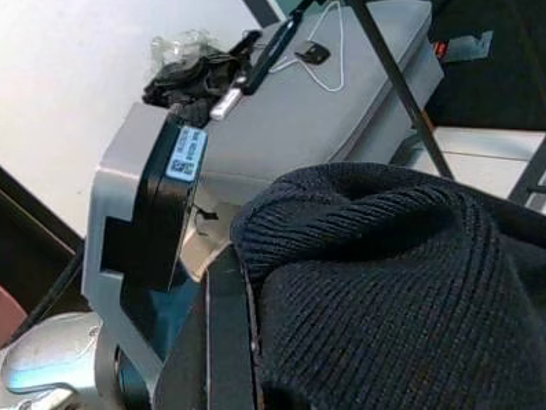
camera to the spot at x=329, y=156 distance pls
102.9 centimeters.

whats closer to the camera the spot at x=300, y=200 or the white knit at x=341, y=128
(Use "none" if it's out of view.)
none

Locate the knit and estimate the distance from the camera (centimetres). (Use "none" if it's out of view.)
x=455, y=333, 6.7 centimeters

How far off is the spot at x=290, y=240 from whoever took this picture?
8.5 centimeters.

